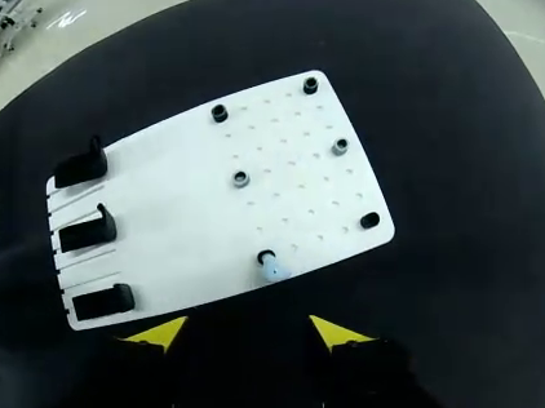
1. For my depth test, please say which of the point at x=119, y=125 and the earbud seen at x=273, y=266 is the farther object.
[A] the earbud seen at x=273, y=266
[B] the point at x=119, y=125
B
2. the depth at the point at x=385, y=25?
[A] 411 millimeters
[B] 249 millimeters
B
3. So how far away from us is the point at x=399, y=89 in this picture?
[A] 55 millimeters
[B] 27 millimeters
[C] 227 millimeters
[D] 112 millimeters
C
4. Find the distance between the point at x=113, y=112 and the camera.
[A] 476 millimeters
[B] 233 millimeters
B
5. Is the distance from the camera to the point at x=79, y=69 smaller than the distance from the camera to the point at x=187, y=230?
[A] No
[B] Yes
A
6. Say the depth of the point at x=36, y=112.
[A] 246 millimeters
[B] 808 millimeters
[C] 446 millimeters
A
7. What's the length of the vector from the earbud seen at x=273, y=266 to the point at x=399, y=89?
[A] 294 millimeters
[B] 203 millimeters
B
